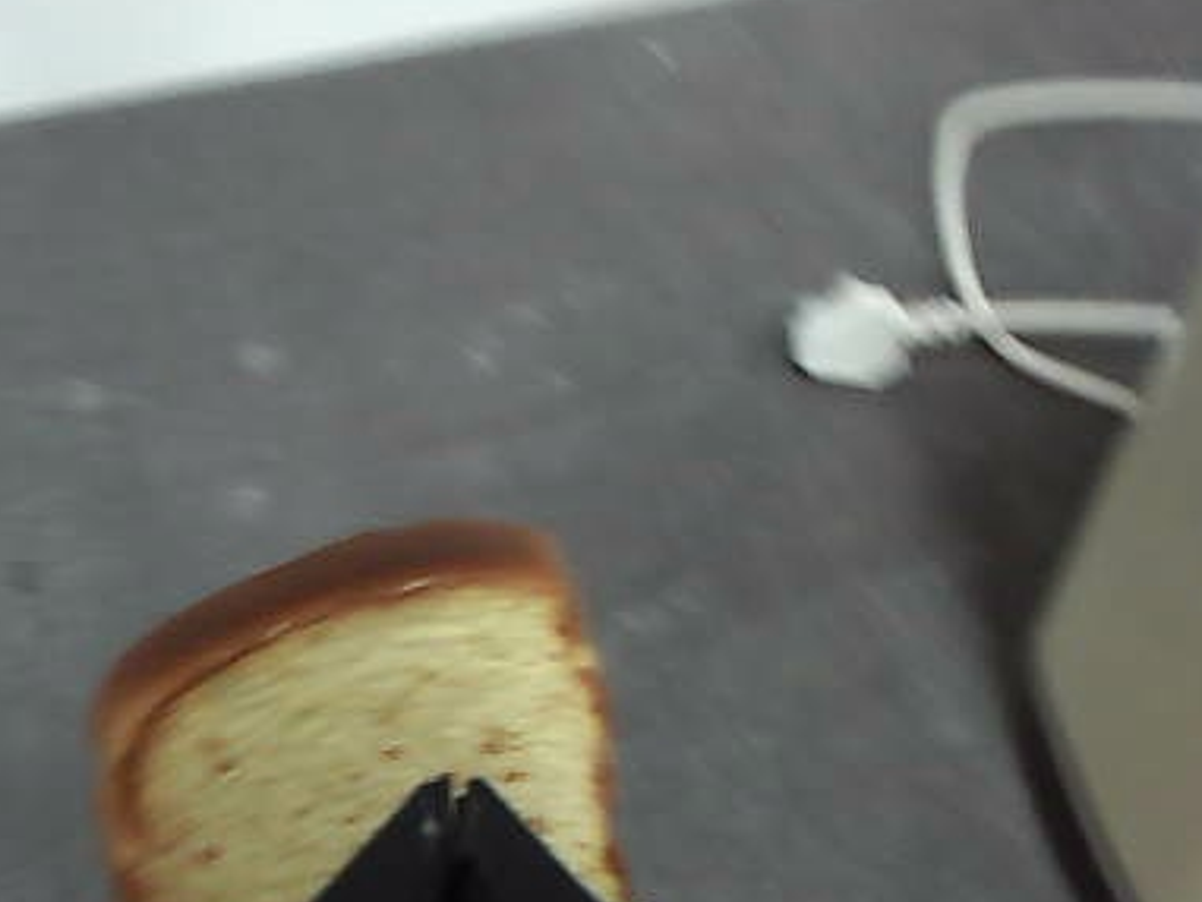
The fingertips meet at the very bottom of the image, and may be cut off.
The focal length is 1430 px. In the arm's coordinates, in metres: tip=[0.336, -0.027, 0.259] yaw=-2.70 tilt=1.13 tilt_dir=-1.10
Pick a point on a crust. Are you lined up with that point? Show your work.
Crust: at (383, 566)
Where the gripper would land if lowered vertically: below the picture
Error right in the picture ≈ -0.020 m
Error up in the picture ≈ 0.123 m
Picture right, in the arm's axes = (cos(yaw), sin(yaw)) = (cos(-2.70), sin(-2.70)) = (-0.904, -0.427)
Picture up, in the arm's axes = (-sin(yaw), cos(yaw)) = (0.427, -0.904)
Move = error right * picture right + error up * picture up = -0.020 * (-0.904, -0.427) + 0.123 * (0.427, -0.904) = (0.071, -0.103) m
Target = tip + move = (0.336, -0.027) + (0.071, -0.103) = (0.407, -0.130) m
Length of the move = sqrt(0.071^2 + (-0.103)^2) = 0.125 m
Lined up (within 0.02 m)? 0.125 >= 0.02, so no
